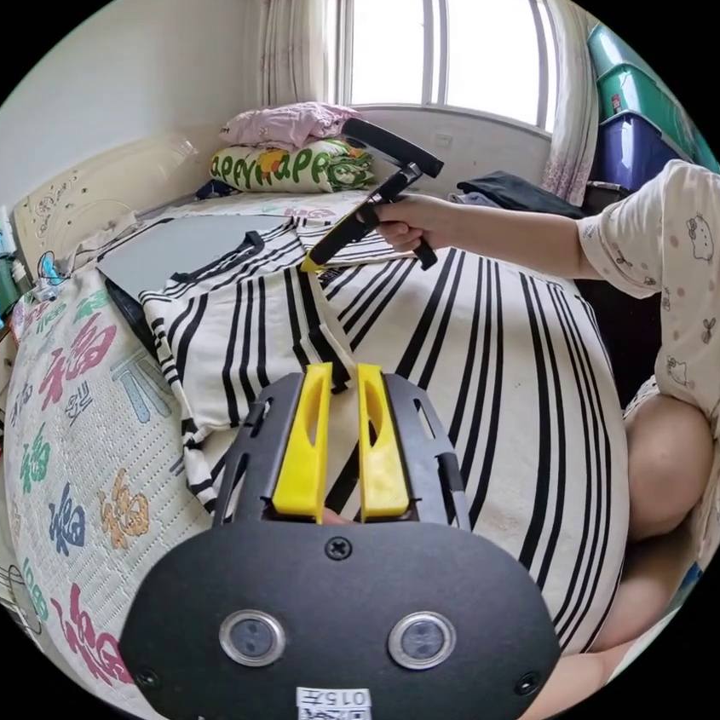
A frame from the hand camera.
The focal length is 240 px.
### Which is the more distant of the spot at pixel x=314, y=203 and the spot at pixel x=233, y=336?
spot at pixel x=314, y=203

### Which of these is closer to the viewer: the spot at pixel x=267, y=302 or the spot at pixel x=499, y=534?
spot at pixel x=499, y=534

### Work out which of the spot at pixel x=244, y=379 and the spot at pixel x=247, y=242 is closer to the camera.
spot at pixel x=244, y=379

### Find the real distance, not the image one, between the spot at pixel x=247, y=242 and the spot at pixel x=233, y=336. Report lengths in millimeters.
386

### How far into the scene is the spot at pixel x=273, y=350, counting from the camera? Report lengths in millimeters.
295

